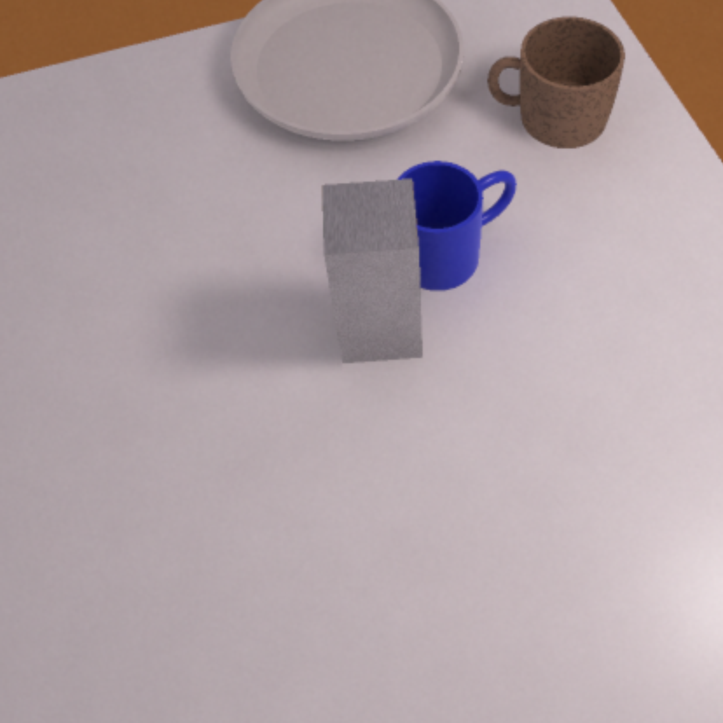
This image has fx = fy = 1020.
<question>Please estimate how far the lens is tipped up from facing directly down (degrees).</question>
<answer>31</answer>
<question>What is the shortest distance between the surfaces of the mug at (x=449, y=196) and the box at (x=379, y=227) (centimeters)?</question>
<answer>0.6</answer>
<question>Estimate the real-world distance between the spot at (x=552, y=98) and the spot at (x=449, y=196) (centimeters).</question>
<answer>12.8</answer>
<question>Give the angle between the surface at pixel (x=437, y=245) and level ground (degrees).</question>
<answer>89</answer>
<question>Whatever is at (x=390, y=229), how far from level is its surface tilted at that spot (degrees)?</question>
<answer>0</answer>
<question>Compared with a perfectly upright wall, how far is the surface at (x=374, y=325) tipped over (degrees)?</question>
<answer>0</answer>
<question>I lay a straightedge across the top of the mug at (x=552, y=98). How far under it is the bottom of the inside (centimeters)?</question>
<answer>7.0</answer>
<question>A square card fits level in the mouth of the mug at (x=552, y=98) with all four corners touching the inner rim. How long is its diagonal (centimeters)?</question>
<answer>8.3</answer>
